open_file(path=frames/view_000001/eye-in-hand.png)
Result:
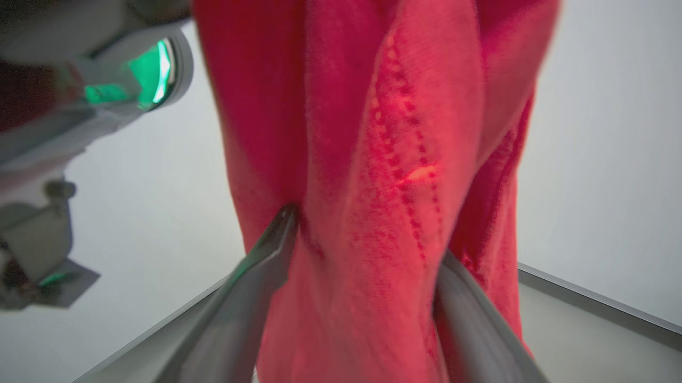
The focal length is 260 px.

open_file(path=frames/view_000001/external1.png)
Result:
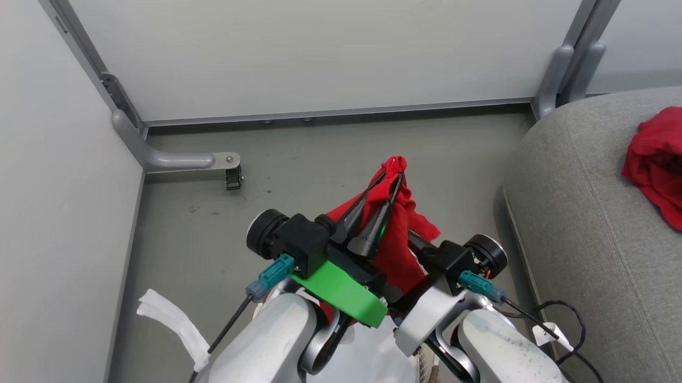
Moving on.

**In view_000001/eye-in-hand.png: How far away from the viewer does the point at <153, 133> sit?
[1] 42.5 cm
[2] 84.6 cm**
[1]

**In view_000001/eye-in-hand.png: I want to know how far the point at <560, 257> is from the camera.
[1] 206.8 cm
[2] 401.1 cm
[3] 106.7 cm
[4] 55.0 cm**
[4]

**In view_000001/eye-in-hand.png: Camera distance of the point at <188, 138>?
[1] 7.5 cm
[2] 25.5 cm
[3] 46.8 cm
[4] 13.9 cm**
[3]

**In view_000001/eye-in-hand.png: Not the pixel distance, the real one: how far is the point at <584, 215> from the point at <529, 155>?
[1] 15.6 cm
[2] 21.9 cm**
[1]

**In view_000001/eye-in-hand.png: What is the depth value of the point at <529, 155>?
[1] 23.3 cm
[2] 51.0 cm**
[2]

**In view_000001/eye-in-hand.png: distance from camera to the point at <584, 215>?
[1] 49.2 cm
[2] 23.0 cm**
[1]

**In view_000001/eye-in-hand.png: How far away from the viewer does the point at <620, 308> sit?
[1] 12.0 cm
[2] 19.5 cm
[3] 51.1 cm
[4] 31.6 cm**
[3]

